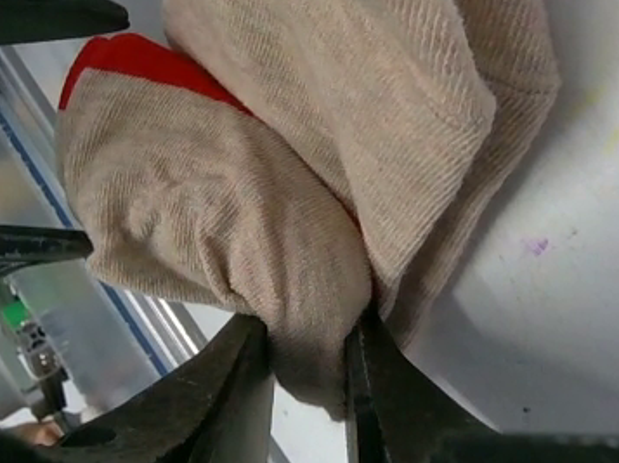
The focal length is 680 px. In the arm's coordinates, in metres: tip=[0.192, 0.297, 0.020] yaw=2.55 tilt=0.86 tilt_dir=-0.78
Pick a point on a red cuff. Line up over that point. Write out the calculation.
Red cuff: at (132, 54)
Going straight down, the gripper lands at: (349, 284)
Gap right in the picture ≈ -0.043 m
Gap up in the picture ≈ 0.047 m
Picture right, in the arm's axes = (cos(yaw), sin(yaw)) = (cos(2.55), sin(2.55)) = (-0.830, 0.558)
Picture up, in the arm's axes = (-sin(yaw), cos(yaw)) = (-0.558, -0.830)
Move = gap right * picture right + gap up * picture up = -0.043 * (-0.830, 0.558) + 0.047 * (-0.558, -0.830) = (0.009, -0.063) m
New position = tip + move = (0.192, 0.297) + (0.009, -0.063) = (0.201, 0.234) m
Length of the move = sqrt(0.009^2 + (-0.063)^2) = 0.064 m
Lined up before the move (within 0.02 m)? 0.064 >= 0.02, so no
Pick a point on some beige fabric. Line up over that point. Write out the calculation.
Beige fabric: at (196, 205)
Going straight down, the gripper lands at: (349, 284)
Gap right in the picture ≈ -0.011 m
Gap up in the picture ≈ 0.032 m
Picture right, in the arm's axes = (cos(yaw), sin(yaw)) = (cos(2.55), sin(2.55)) = (-0.830, 0.558)
Picture up, in the arm's axes = (-sin(yaw), cos(yaw)) = (-0.558, -0.830)
Move = gap right * picture right + gap up * picture up = -0.011 * (-0.830, 0.558) + 0.032 * (-0.558, -0.830) = (-0.009, -0.033) m
New position = tip + move = (0.192, 0.297) + (-0.009, -0.033) = (0.183, 0.264) m
Length of the move = sqrt((-0.009)^2 + (-0.033)^2) = 0.034 m
Lined up before the move (within 0.02 m)? 0.034 >= 0.02, so no
